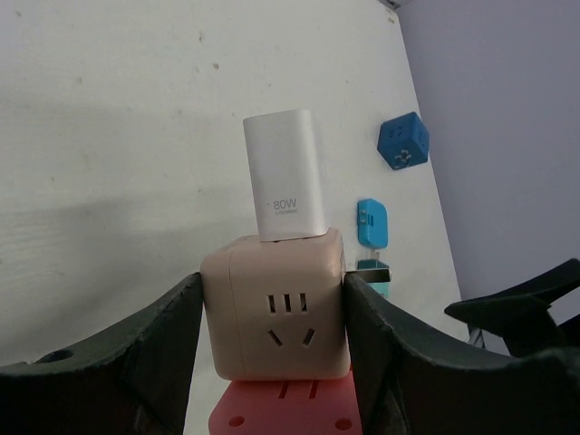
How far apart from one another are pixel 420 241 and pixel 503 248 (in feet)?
0.781

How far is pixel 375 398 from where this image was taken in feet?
0.320

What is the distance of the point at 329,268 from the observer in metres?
0.136

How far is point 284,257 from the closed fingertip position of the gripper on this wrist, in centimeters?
1.4

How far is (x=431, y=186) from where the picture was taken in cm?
71.4

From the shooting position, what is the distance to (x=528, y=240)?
697mm

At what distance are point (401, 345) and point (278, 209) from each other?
0.089 m

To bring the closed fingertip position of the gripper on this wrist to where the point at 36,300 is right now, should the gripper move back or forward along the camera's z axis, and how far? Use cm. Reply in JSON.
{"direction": "forward", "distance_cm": 4.9}

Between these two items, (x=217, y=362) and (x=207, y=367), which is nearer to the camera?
(x=217, y=362)

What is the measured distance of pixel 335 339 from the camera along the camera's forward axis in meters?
0.138

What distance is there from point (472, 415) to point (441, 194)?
798 mm

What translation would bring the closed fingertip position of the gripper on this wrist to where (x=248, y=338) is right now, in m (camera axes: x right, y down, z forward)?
(-0.011, 0.023, -0.008)

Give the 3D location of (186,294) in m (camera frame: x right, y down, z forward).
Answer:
(-0.038, 0.026, 0.122)

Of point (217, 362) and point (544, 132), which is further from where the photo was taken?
point (544, 132)

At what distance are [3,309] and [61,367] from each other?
17.0cm

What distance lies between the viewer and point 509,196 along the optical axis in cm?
70.6

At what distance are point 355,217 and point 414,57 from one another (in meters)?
0.510

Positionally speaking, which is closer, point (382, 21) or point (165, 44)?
point (165, 44)

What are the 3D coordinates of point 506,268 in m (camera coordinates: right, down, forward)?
(0.439, 0.101, 0.730)

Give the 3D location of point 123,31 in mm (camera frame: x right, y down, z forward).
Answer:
(-130, -143, 264)

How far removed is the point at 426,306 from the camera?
59.7 cm

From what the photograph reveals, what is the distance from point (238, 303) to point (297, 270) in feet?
0.089

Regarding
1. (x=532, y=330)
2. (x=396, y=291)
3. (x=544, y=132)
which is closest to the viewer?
(x=532, y=330)

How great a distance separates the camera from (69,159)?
8.74 inches

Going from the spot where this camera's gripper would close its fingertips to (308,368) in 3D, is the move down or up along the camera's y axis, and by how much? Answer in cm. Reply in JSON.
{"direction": "down", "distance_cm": 3.4}

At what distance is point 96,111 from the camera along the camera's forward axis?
239 millimetres

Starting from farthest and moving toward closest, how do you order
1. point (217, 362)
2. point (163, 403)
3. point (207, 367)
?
point (207, 367) → point (217, 362) → point (163, 403)
